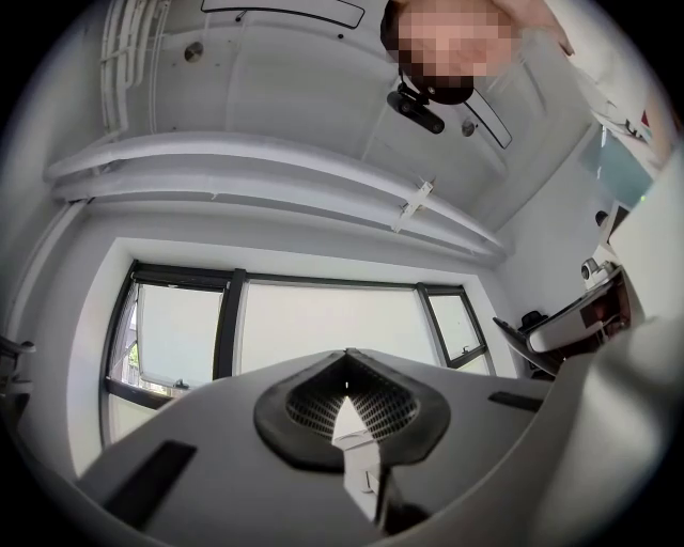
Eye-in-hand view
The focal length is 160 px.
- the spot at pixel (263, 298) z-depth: 106 centimetres
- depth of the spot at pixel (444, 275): 155 centimetres
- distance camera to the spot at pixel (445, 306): 167 centimetres
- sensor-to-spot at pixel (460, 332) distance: 154 centimetres
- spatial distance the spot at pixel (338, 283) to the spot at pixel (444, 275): 114 centimetres
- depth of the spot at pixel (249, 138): 56 centimetres
